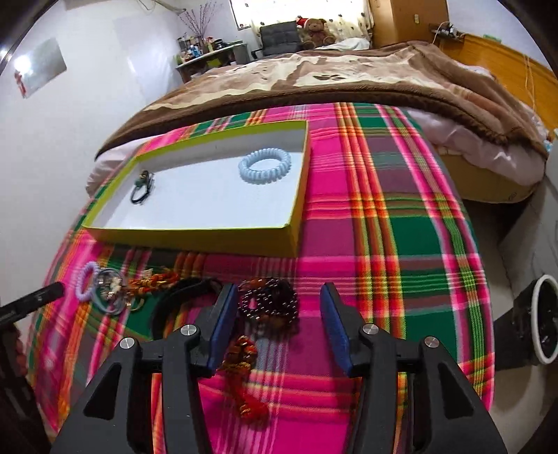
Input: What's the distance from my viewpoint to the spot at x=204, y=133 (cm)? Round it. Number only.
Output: 33
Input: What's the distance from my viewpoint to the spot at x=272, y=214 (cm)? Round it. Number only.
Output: 17
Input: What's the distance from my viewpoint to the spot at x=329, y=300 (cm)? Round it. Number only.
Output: 10
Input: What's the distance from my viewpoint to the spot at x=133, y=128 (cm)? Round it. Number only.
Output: 57
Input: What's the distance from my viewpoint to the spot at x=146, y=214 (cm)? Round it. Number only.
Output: 22
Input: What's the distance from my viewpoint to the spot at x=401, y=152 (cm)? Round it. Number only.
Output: 19
